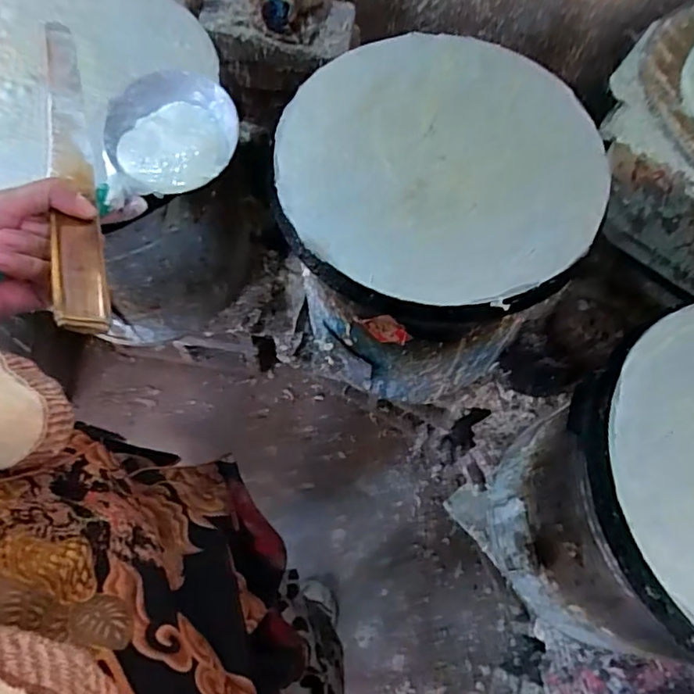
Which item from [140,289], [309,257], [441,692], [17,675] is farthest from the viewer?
[441,692]

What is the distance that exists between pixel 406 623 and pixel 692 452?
86.0 cm

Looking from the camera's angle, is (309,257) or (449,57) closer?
(309,257)

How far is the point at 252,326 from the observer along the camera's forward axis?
97.9 centimetres

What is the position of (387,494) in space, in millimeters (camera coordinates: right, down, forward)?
(95, 346, 1312)

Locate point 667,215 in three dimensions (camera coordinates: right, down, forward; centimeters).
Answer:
(47.6, -19.6, 83.1)

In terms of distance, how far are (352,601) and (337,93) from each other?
1.015 meters

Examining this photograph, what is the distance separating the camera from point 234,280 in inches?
39.70

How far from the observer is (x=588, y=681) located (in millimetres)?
790

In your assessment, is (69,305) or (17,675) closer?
(17,675)

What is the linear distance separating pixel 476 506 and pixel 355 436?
1.626ft

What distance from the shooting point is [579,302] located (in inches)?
40.56

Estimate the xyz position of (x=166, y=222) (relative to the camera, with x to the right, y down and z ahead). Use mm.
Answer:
(-229, -158, 710)

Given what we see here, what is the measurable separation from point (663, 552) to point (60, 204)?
548 mm

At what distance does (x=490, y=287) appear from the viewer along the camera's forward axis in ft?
1.891

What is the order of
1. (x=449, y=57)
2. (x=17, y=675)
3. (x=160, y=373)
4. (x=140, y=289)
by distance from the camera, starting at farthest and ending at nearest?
(x=160, y=373)
(x=140, y=289)
(x=449, y=57)
(x=17, y=675)

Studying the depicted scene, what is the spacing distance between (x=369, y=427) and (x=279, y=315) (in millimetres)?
497

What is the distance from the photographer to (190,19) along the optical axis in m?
0.742

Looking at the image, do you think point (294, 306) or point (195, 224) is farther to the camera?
point (294, 306)

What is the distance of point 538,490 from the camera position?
0.691m

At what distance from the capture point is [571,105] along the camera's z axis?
2.208ft

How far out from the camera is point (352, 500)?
4.283 ft

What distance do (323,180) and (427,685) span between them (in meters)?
1.049
